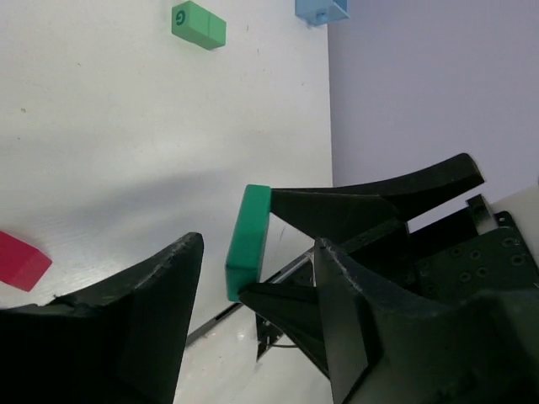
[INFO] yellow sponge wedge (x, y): not in frame
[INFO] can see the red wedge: yes
